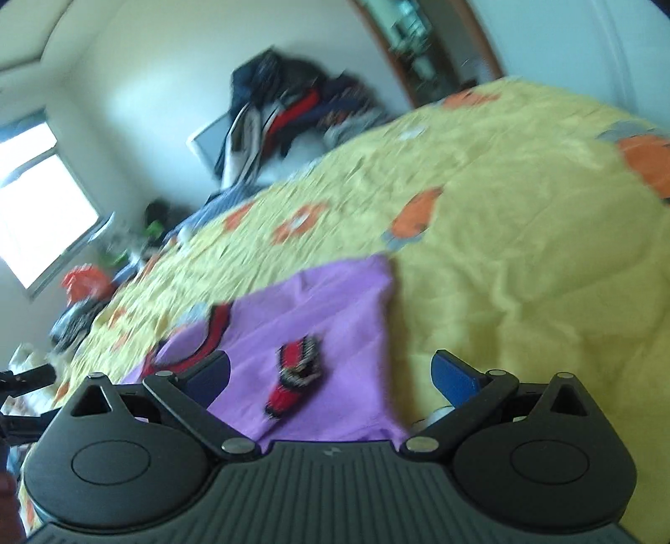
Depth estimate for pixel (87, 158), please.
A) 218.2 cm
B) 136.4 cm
A) 218.2 cm
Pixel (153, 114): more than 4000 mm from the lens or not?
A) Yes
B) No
B) No
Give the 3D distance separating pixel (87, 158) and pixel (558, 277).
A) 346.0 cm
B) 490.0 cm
A) 346.0 cm
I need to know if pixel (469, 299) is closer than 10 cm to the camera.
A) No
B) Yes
A) No
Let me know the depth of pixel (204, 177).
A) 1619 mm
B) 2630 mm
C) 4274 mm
B) 2630 mm
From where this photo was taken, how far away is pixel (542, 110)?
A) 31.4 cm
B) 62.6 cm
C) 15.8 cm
A) 31.4 cm
